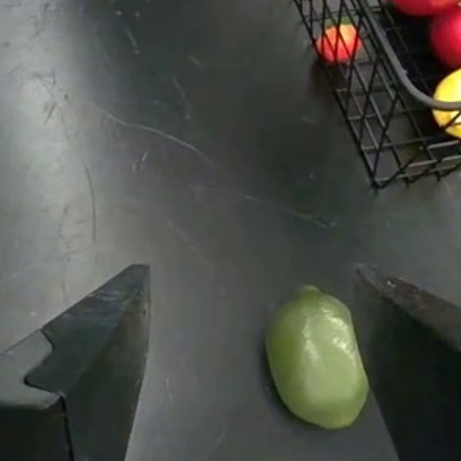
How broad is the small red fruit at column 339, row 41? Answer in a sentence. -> The estimated width of the small red fruit at column 339, row 41 is 0.033 m.
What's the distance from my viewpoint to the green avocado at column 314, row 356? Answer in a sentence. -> From the look of it, the green avocado at column 314, row 356 is 0.270 m from the camera.
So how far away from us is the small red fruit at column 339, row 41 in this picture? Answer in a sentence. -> Measured from the camera, the small red fruit at column 339, row 41 is 0.401 m away.
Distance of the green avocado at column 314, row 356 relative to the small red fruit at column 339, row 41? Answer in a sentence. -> The vector from the small red fruit at column 339, row 41 to the green avocado at column 314, row 356 has a length of 0.251 m.
